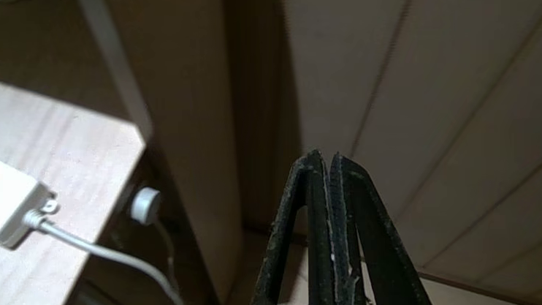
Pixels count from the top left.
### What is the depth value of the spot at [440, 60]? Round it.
50 cm

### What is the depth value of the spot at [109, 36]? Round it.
29 cm

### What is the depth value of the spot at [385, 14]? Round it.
47 cm

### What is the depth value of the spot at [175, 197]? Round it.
50 cm

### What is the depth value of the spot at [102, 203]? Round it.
38 cm

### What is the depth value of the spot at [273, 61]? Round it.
59 cm

